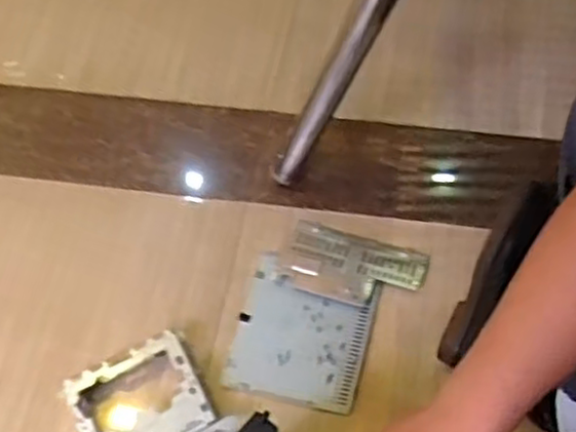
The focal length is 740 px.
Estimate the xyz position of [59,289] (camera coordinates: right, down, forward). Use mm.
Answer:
(-283, 93, 950)

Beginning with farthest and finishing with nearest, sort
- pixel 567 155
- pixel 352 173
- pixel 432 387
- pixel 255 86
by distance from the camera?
pixel 255 86 → pixel 352 173 → pixel 432 387 → pixel 567 155

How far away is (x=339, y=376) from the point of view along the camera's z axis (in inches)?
34.63

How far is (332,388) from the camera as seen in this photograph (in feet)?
2.866

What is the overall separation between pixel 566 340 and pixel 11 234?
0.777 m

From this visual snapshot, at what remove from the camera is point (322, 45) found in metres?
1.114

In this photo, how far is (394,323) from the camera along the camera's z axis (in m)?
0.912

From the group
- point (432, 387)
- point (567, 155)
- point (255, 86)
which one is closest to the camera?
point (567, 155)

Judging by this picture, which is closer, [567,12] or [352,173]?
[352,173]

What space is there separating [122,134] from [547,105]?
63.4 centimetres

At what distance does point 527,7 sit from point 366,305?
2.025ft

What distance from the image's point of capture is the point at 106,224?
0.998 m

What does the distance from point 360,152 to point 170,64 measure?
0.328 metres

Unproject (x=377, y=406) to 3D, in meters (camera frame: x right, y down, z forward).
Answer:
(0.106, 0.227, 0.864)

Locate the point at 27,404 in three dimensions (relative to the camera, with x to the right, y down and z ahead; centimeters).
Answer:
(-30.1, 22.0, 88.4)

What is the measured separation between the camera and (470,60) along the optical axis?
112.1 cm

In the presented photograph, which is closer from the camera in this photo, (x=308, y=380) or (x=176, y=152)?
(x=308, y=380)

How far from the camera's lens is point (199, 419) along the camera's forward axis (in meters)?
0.833

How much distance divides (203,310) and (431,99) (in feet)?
1.505

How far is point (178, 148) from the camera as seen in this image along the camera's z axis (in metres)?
1.069

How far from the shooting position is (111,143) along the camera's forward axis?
1.101 metres

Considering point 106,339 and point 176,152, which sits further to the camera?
point 176,152

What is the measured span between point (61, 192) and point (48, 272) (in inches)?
4.81
